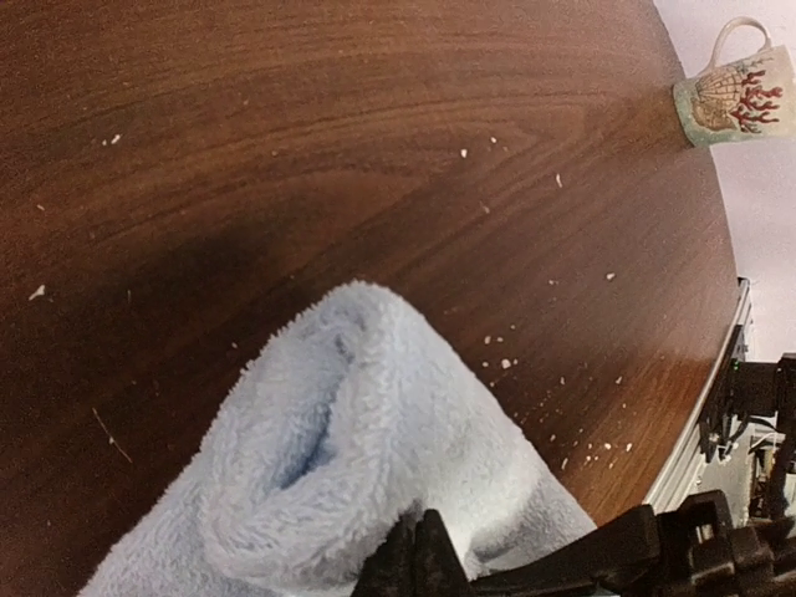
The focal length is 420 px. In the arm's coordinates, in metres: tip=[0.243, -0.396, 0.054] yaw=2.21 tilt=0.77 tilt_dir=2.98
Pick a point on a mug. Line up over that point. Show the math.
Mug: at (741, 100)
Where the gripper would land: (335, 479)
Offset right in the picture ≈ 0.350 m
Offset up in the picture ≈ 0.268 m
Picture right, in the arm's axes = (cos(yaw), sin(yaw)) = (cos(2.21), sin(2.21)) = (-0.597, 0.803)
Picture up, in the arm's axes = (-sin(yaw), cos(yaw)) = (-0.803, -0.597)
Move = offset right × picture right + offset up × picture up = 0.350 × (-0.597, 0.803) + 0.268 × (-0.803, -0.597) = (-0.424, 0.121) m
Goal = tip + move = (0.243, -0.396) + (-0.424, 0.121) = (-0.181, -0.275) m
Distance to move = √((-0.424)² + 0.121²) = 0.441 m
Lined up before moving (within 0.02 m)? 0.441 ≥ 0.02, so no
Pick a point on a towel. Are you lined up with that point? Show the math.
Towel: at (357, 423)
Where the gripper would land: (335, 479)
Offset right in the picture ≈ -0.015 m (as if seen from straight overhead; perspective puts the point's pixel right of the landing spot)
Offset up in the picture ≈ 0.029 m
Picture right, in the arm's axes = (cos(yaw), sin(yaw)) = (cos(2.21), sin(2.21)) = (-0.597, 0.803)
Picture up, in the arm's axes = (-sin(yaw), cos(yaw)) = (-0.803, -0.597)
Move = offset right × picture right + offset up × picture up = -0.015 × (-0.597, 0.803) + 0.029 × (-0.803, -0.597) = (-0.014, -0.029) m
Goal = tip + move = (0.243, -0.396) + (-0.014, -0.029) = (0.229, -0.425) m
Distance to move = √((-0.014)² + (-0.029)²) = 0.032 m
Lined up (within 0.02 m)? 0.032 ≥ 0.02, so no
